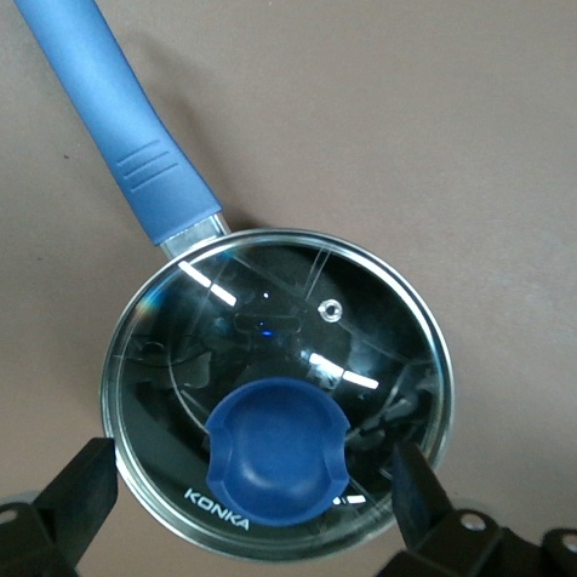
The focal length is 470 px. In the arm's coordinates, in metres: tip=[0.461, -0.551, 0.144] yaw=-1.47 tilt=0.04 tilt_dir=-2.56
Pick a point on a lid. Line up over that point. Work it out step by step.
Lid: pixel (261, 304)
Where the gripper would land: (258, 439)
Offset right in the picture ≈ 0.002 m
Offset up in the picture ≈ 0.047 m
Picture right, in the arm's axes = (cos(yaw), sin(yaw)) = (cos(-1.47), sin(-1.47)) = (0.101, -0.995)
Picture up, in the arm's axes = (-sin(yaw), cos(yaw)) = (0.995, 0.101)
Move = offset right · picture right + offset up · picture up = 0.002 · (0.101, -0.995) + 0.047 · (0.995, 0.101) = (0.047, 0.003) m
New position = tip + move = (0.461, -0.551) + (0.047, 0.003) = (0.508, -0.548) m
Length of the move = √(0.047² + 0.003²) = 0.047 m
Lined up before the move (within 0.02 m)? 0.047 ≥ 0.02, so no
